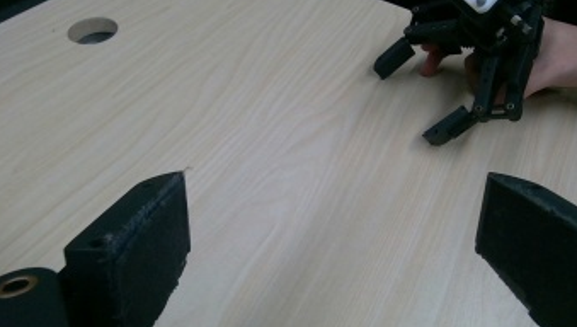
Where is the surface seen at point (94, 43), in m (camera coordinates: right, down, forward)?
(-0.210, -0.130, 0.409)

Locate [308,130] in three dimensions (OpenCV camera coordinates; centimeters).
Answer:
(1.8, -2.9, 32.6)

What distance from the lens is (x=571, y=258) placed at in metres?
0.067

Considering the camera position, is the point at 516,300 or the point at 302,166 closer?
the point at 516,300

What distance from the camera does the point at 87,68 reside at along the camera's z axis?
359 mm

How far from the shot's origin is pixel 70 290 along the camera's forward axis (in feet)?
0.213

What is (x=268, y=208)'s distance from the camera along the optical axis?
27.6 cm

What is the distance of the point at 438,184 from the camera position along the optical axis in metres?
0.296

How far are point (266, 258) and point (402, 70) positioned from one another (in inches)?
9.75

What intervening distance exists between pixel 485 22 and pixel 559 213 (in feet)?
0.831

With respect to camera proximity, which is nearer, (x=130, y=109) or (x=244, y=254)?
(x=244, y=254)

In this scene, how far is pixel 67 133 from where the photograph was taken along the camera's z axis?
1.016ft

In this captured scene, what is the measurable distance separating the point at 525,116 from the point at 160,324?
36.1 centimetres

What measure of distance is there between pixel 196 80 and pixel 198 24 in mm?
93

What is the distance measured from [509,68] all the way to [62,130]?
367 mm

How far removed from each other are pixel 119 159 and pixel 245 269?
13.8cm

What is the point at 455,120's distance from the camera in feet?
0.972

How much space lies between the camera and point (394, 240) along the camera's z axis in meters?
0.265

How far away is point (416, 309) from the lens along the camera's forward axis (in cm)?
23.6

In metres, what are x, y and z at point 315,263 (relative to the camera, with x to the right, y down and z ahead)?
(0.019, 0.068, 0.252)

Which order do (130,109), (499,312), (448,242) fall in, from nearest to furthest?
(499,312) < (448,242) < (130,109)

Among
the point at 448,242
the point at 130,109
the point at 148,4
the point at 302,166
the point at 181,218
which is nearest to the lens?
the point at 181,218

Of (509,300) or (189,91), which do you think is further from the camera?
(189,91)
